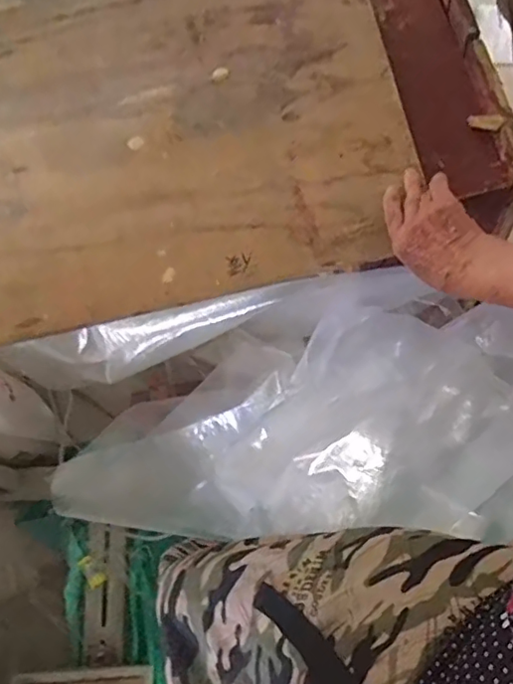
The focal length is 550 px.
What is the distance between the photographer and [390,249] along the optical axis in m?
0.597

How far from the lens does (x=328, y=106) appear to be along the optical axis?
2.200ft

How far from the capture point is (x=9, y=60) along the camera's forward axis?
2.540 feet

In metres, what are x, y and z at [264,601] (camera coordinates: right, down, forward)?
(0.008, 0.243, 0.490)

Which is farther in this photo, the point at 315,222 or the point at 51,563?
the point at 51,563

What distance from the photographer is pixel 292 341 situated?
0.955m

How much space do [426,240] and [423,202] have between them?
1.83 inches

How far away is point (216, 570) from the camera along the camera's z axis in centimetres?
54.5

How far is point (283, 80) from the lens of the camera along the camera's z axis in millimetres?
697

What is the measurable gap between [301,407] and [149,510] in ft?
1.064

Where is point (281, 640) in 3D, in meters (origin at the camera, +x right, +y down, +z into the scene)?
(0.022, 0.264, 0.459)

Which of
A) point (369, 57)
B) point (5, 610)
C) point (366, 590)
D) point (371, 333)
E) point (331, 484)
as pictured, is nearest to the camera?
point (366, 590)

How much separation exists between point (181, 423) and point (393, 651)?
649 millimetres

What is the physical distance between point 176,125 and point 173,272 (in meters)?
0.191

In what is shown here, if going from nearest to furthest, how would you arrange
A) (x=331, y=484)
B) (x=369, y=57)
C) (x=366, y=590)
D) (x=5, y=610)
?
1. (x=366, y=590)
2. (x=331, y=484)
3. (x=369, y=57)
4. (x=5, y=610)

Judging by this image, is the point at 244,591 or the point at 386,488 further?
the point at 386,488

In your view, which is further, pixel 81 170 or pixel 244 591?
pixel 81 170

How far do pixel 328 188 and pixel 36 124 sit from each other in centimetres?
36.8

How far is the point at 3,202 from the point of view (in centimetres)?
69.3

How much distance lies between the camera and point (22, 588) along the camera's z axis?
3.161 feet

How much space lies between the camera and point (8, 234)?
2.202ft

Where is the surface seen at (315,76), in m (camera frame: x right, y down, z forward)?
(0.072, -0.304, 0.689)

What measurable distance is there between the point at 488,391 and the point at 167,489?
50.3cm
